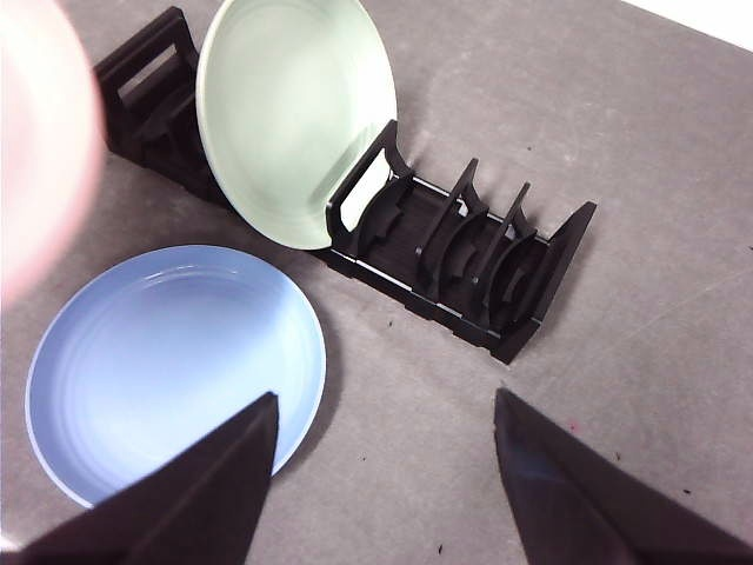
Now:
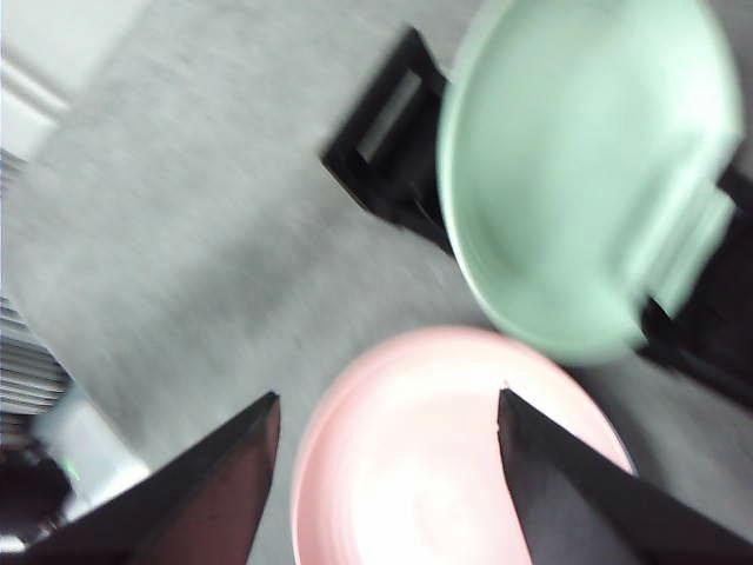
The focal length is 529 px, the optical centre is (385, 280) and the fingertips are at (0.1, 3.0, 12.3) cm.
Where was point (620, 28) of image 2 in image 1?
[327, 34]
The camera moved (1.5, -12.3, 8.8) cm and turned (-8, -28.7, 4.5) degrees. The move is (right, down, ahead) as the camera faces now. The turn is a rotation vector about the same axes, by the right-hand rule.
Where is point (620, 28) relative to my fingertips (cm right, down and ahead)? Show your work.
Match in image 1: (327, 34)
Lens distortion: small
Without the rotation = (327, 34) rotated by (8, 28.7, -4.5) degrees = (584, -90)
Disparity in y = -90 - 28 = -118 px
Pixels from centre = -90 - 280 = -370 px
Depth = (focal length × move down - pixels from centre × move ahead) / disparity = (529 × (-12.3) - (-370) × 8.8) / (-118) = (-6506.7 - (-3256)) / (-118) = -3250.7 / (-118) = 27.5 cm
Right of the camera ≈ 12.1 cm
Down from the camera ≈ -13.0 cm
From the fingertips = (right, down, depth) - fingertips = (12.1, -13.0, 27.5) - (0.1, 3.0, 12.3) = (12.0, -16.0, 15.2) cm
Is that point where the fingertips would close? no
